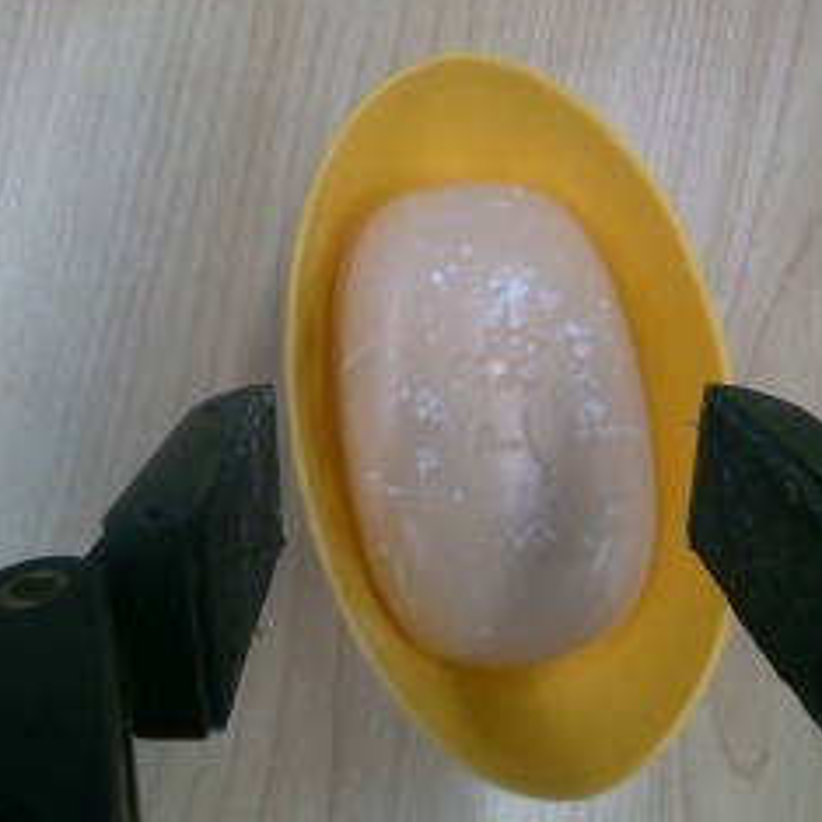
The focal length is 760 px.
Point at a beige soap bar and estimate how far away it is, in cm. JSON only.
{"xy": [487, 376], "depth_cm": 12.1}
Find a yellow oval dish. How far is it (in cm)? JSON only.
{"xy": [550, 725], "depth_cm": 12.9}
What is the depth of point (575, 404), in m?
0.130
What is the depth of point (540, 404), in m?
0.125
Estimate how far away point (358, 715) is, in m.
0.169
